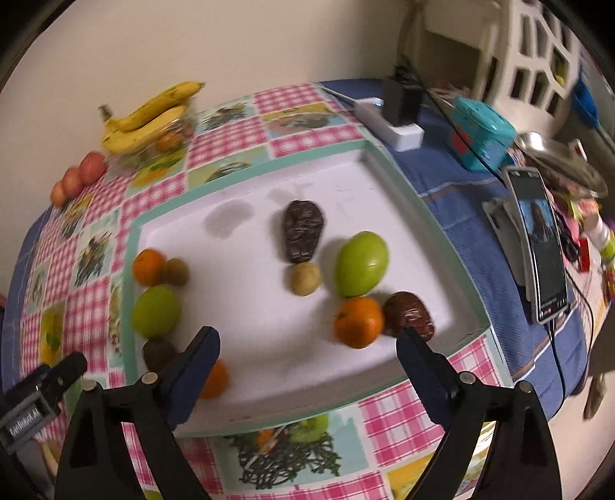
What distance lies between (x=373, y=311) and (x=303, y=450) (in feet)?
0.375

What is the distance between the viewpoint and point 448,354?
13.4cm

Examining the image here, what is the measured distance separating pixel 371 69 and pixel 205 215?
1.644 ft

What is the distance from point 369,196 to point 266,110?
0.898 feet

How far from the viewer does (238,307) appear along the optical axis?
0.612 feet

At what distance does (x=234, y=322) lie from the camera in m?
0.181

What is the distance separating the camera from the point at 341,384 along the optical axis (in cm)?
15.2

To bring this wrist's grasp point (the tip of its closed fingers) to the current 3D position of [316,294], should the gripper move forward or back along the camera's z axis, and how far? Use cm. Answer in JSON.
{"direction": "forward", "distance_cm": 5.6}

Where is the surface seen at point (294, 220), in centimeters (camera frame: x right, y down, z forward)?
(-1.0, -3.5, 18.6)

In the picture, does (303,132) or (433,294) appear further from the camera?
(303,132)

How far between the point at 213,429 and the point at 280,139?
326mm

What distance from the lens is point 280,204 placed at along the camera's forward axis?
23.3 centimetres

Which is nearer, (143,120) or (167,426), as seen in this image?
(167,426)

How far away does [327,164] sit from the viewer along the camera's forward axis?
24.8cm

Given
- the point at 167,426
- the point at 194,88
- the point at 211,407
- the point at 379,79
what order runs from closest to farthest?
the point at 167,426
the point at 211,407
the point at 194,88
the point at 379,79

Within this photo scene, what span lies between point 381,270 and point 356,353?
63mm

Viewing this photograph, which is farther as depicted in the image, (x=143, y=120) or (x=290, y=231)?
(x=143, y=120)

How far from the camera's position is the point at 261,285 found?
194mm

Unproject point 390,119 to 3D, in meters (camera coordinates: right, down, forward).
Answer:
(0.110, -0.189, 0.252)

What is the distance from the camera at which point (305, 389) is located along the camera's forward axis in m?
0.153

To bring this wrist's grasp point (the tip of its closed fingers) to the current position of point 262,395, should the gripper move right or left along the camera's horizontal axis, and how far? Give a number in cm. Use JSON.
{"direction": "left", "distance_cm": 3.4}

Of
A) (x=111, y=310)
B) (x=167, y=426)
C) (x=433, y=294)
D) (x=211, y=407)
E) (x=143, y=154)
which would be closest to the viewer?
(x=167, y=426)

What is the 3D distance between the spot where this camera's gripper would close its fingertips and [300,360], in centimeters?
4.8

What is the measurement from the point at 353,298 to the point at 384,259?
3.6 centimetres

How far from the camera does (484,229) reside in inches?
7.67

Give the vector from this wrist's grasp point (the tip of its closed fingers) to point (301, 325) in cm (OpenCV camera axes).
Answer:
(-0.5, 1.0, 4.6)

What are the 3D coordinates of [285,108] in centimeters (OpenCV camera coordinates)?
(-3.8, -27.6, 35.0)
